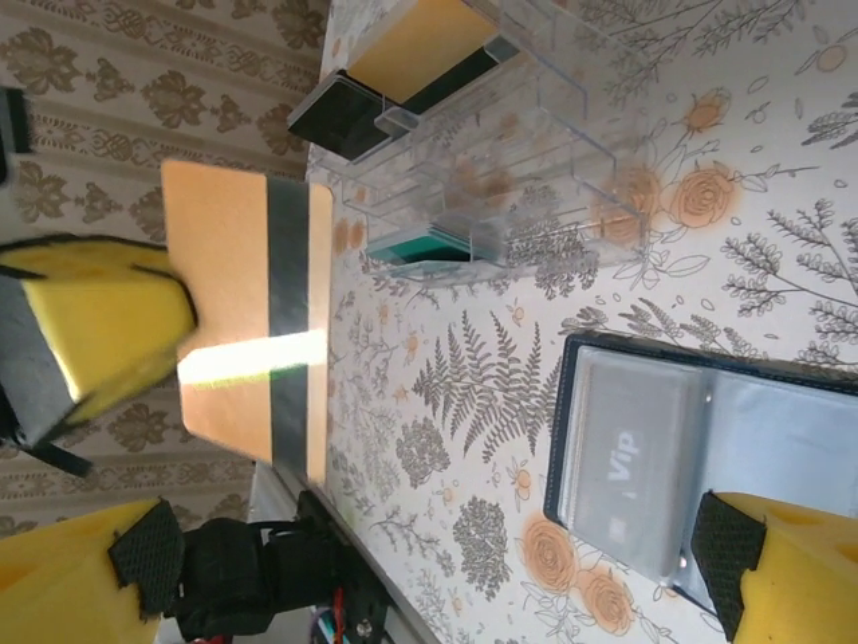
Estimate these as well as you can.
Under the rule 'ignore the teal block at (x=429, y=246) unless it is the nearer of it and the tan-orange credit card at (x=241, y=269) to the lens', is the teal block at (x=429, y=246) ignored?
yes
Moving your eyes upward from the bottom of the picture, which do you hit first: the black card at (x=335, y=121) or the teal block at (x=429, y=246)?
the teal block
If a depth image from this camera shows near things brighter, would the tan-orange credit card at (x=241, y=269) appear brighter than the black card at (x=335, y=121)?
yes
Is the x-value of the teal block at (x=429, y=246) larger than that of the tan-orange credit card at (x=241, y=269) in the image?
yes
